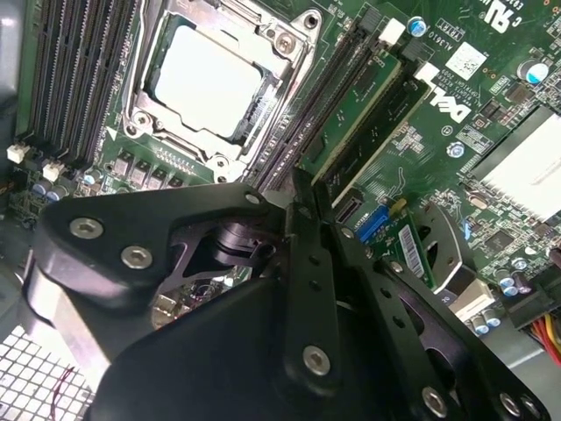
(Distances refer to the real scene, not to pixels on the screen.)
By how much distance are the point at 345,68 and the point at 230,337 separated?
0.433ft

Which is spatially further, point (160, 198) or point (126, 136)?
point (126, 136)

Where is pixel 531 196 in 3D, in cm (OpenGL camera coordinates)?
(12.5, 0.6, -17.0)

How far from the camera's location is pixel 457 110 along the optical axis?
163mm

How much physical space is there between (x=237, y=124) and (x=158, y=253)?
11.2 cm

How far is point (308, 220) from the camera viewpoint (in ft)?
0.40

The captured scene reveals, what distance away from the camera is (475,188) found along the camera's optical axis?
0.18m

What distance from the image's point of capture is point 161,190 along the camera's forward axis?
95mm

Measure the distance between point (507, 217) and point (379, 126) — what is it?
99mm

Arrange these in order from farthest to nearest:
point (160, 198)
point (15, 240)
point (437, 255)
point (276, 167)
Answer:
point (15, 240) → point (276, 167) → point (437, 255) → point (160, 198)

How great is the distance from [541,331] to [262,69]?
209 mm

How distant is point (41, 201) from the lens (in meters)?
0.23

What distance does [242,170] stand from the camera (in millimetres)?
193

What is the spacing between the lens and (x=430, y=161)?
0.18 meters

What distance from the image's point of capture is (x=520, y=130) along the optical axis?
160 mm

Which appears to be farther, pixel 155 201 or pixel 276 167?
pixel 276 167

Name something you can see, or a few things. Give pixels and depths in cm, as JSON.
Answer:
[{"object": "processor socket", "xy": [206, 84], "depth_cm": 16.3}]

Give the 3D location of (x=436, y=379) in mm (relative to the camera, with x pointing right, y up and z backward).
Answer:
(33, -36, -71)
